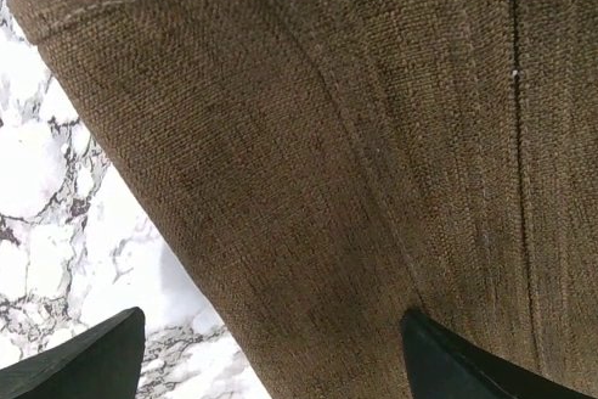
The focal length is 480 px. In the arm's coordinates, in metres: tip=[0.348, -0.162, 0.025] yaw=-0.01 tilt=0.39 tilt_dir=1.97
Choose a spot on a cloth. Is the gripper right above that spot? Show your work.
Cloth: at (354, 142)
Going straight down, the gripper lands at: (272, 321)
Error right in the picture: about 0.022 m
Error up in the picture: about 0.058 m
Picture right, in the arm's axes = (cos(yaw), sin(yaw)) = (cos(-0.01), sin(-0.01)) = (1.000, -0.010)
Picture up, in the arm's axes = (-sin(yaw), cos(yaw)) = (0.010, 1.000)
Move = error right * picture right + error up * picture up = 0.022 * (1.000, -0.010) + 0.058 * (0.010, 1.000) = (0.023, 0.058) m
New position = tip + move = (0.348, -0.162) + (0.023, 0.058) = (0.371, -0.104) m
Distance to move = sqrt(0.023^2 + 0.058^2) = 0.062 m
Lined up (within 0.02 m)? 0.062 >= 0.02, so no
